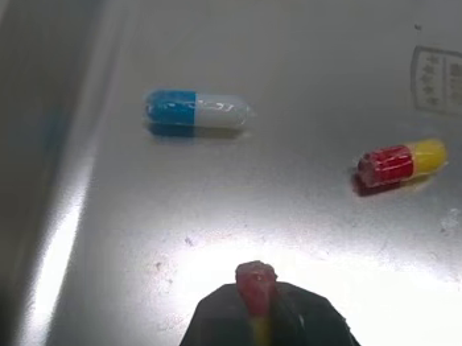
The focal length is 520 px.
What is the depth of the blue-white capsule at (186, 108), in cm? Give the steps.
Real size ≈ 2.2 cm
Endpoints: (147, 106), (250, 112)
Size in the image = sqrt((250 - 147)^2 + (112 - 106)^2) = 103 px
Depth = focal length * real size / size in the image = 520 * 2.2 / 103 = 11.1 cm
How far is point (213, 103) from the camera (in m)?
0.11
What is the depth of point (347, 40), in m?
0.13
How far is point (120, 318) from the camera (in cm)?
9.8
